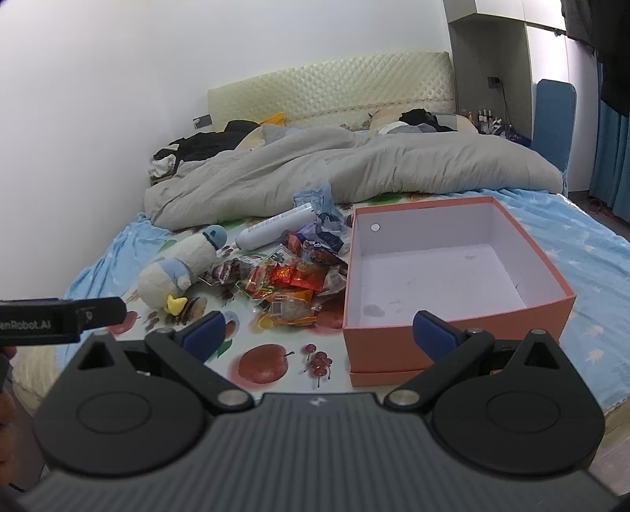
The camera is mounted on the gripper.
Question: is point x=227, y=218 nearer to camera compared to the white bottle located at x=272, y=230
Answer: No

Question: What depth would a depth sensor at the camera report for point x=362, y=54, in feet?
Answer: 5.7

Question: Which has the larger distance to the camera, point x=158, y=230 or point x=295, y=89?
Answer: point x=295, y=89

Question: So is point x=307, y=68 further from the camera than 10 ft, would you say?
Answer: No

